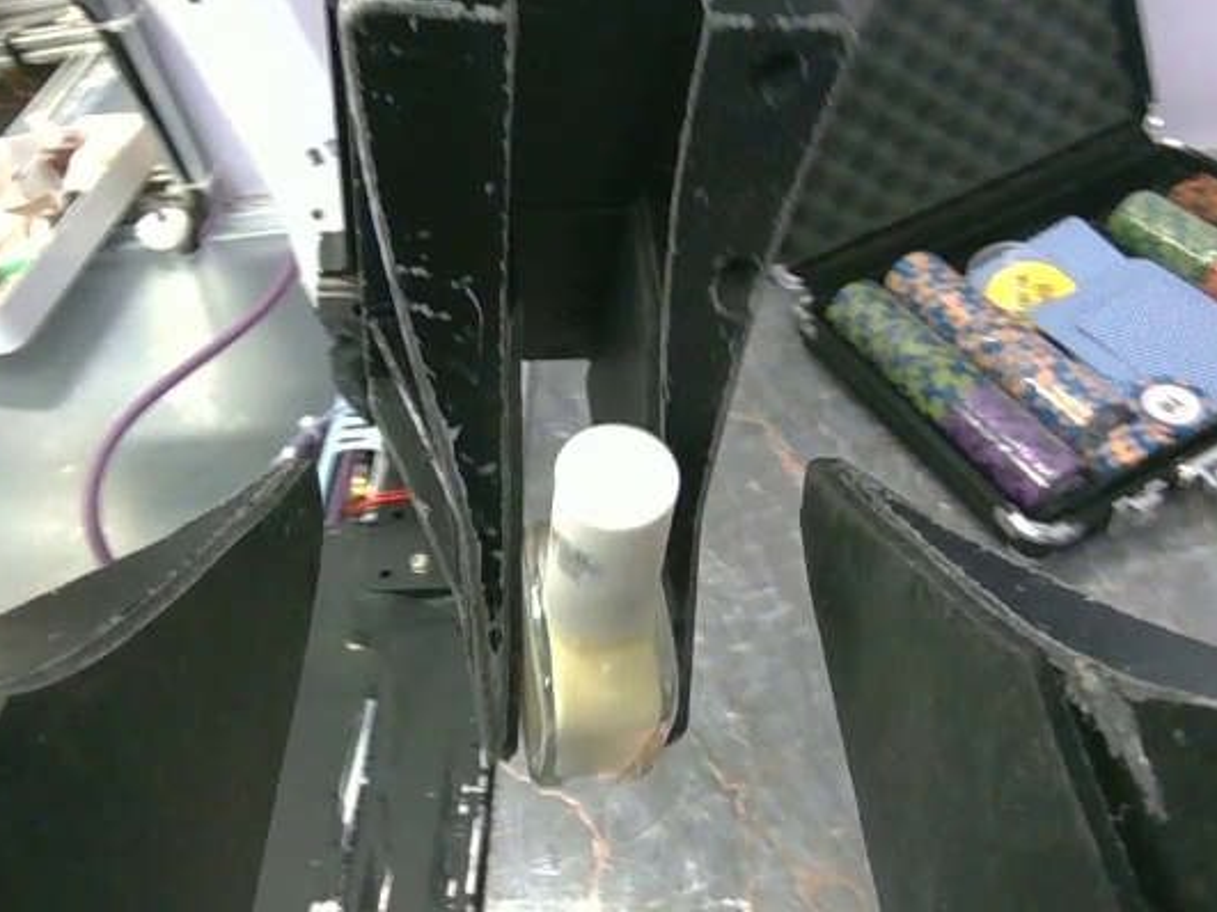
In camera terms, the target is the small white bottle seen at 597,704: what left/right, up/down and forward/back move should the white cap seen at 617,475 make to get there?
0.002 m left; 0.035 m down; 0.017 m forward
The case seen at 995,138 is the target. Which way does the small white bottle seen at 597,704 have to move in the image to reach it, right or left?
right
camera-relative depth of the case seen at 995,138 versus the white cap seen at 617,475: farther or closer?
farther
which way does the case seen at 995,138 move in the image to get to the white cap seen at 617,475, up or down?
down
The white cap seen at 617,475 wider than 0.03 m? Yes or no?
no
